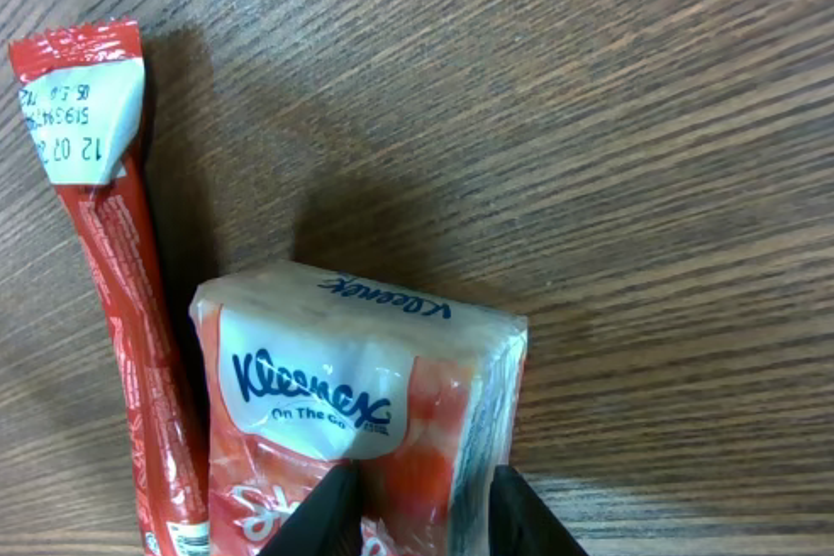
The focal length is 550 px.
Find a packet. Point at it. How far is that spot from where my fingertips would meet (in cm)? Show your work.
Where the fingertips would meet: pixel (424, 490), depth ≈ 9.5 cm
Packet: pixel (365, 372), depth ≈ 8.4 cm
Ahead = object depth − fingertip depth = 8.4 − 9.5 = -1.1 cm
Right of the fingertips ≈ -0.9 cm
Down from the fingertips ≈ -2.2 cm
Total distance = √(ahead² + right² + down²) = √((-1.1)² + (-0.9)² + (-2.2)²) = 2.6 cm
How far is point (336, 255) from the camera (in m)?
0.109
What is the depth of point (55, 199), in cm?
14.4
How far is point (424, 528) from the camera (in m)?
0.086
